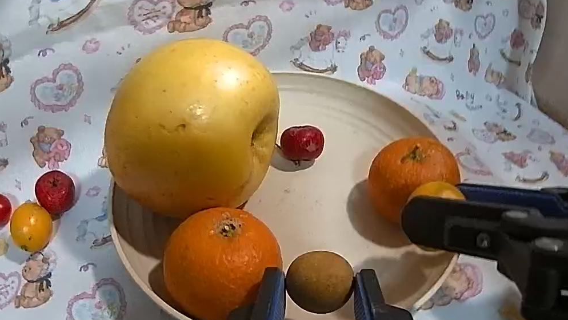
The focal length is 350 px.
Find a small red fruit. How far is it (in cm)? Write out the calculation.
Pixel: (301, 142)
Endpoints: (301, 125), (301, 165)
Size in pixels = 165 - 125 = 40 px
True size ≈ 2.4 cm
Depth = focal length * true size / size in pixels = 350 * 2.4 / 40 = 21.0 cm
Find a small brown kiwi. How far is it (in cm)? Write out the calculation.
Pixel: (318, 281)
Endpoints: (287, 280), (352, 283)
Size in pixels = sqrt((352 - 287)^2 + (283 - 280)^2) = 65 px
True size ≈ 2.3 cm
Depth = focal length * true size / size in pixels = 350 * 2.3 / 65 = 12.4 cm
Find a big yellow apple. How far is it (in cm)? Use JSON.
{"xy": [191, 125], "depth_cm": 12.7}
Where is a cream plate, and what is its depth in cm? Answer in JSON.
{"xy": [346, 114], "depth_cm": 24.7}
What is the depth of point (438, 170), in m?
0.170
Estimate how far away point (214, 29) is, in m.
0.205
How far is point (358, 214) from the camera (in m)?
0.195
